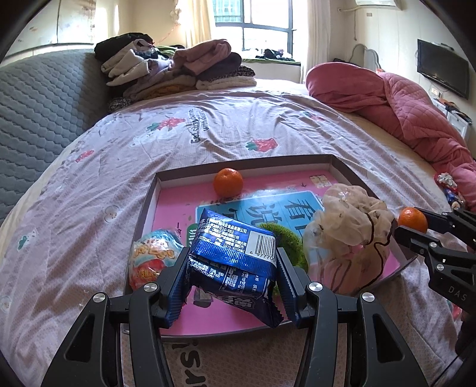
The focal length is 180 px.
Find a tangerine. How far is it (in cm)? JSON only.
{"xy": [228, 180], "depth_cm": 23.9}
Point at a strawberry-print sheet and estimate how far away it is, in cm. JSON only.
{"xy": [89, 242], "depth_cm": 18.9}
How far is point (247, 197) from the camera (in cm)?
25.2
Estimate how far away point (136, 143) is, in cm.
39.6
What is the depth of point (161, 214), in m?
0.234
